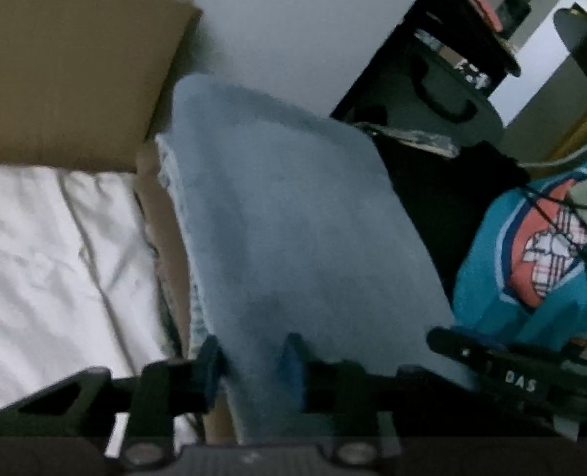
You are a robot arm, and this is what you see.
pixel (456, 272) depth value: 37.7 cm
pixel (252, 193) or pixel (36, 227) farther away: pixel (36, 227)
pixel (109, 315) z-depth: 25.4 cm
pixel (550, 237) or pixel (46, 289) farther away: pixel (550, 237)
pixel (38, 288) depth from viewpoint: 23.4 cm
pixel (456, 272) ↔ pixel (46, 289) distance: 40.3 cm
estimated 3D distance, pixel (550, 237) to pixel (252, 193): 29.4 cm
